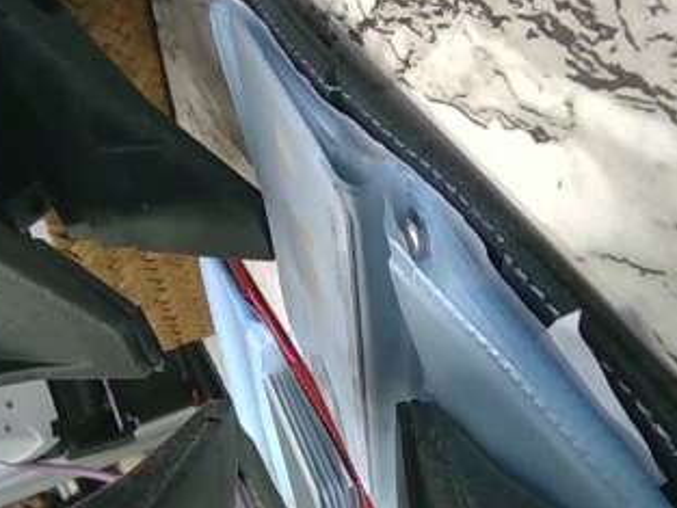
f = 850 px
Q: Is point (50, 420) farther from the camera than point (169, 193), or is it the other way around?
A: That would be point (50, 420).
Q: Need depth of point (117, 126) from the camera.
A: Close to 19.9 cm.
Q: Determine whether point (336, 290) or point (617, 135) is closer to the camera.
A: Point (617, 135) is the nearer one.
